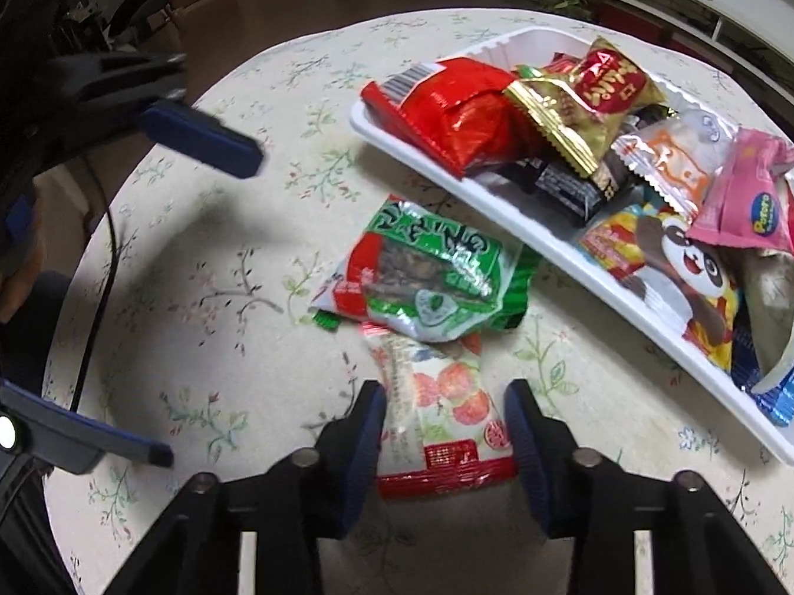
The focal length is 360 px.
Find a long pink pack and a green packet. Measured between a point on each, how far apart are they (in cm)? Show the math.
Long pink pack: pixel (749, 208), depth ≈ 9.9 cm
Green packet: pixel (425, 275), depth ≈ 12.8 cm
Offset in the image plane ≈ 12.7 cm
Depth offset = 12.8 − 9.9 = 2.9 cm
Total distance = √(offset in the image plane² + depth offset²) = √(12.7² + 2.9²) = 13.0 cm
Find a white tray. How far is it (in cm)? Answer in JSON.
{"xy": [520, 214], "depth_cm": 12.4}
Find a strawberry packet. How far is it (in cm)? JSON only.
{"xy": [444, 440], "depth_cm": 11.3}
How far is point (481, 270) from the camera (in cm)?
13.0
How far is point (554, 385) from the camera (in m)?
0.126
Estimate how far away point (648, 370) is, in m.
0.127
